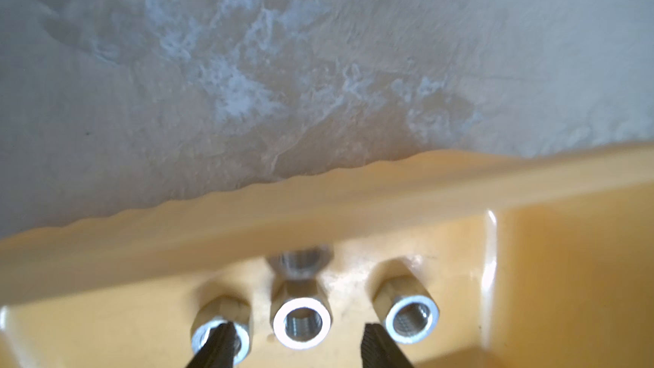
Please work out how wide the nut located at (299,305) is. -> 2.4 cm
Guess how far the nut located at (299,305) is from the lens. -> 10.1 cm
